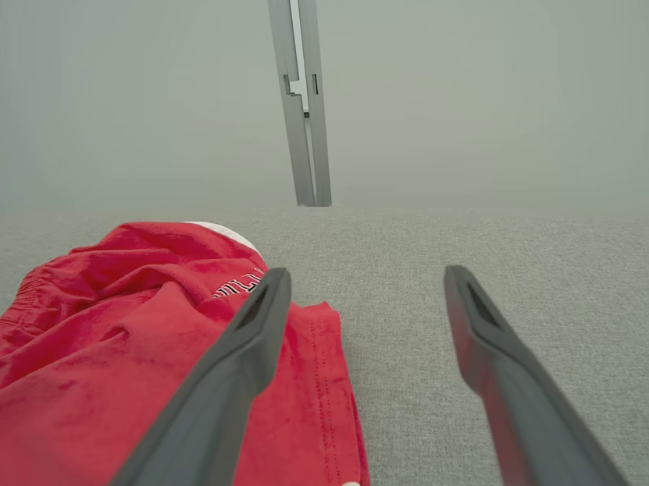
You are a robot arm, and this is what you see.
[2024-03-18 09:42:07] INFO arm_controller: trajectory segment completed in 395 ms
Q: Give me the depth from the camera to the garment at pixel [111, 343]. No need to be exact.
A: The estimated depth of the garment at pixel [111, 343] from the camera is 24 centimeters.
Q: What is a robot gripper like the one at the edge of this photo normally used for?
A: Grasping and holding objects
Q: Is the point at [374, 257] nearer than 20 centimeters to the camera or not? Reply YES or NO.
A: NO
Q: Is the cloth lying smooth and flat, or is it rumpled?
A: The cloth is rumpled, with loose folds and wrinkles.
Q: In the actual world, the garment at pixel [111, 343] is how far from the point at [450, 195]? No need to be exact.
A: The vector from the garment at pixel [111, 343] to the point at [450, 195] has a length of 68 centimeters.
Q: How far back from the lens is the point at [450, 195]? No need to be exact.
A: The point at [450, 195] has a depth from the camera of 77 centimeters.
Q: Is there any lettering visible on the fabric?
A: Yes, there is some lettering on the fabric.
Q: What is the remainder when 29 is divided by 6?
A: The remainder is 5.
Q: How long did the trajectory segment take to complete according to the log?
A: 395 ms
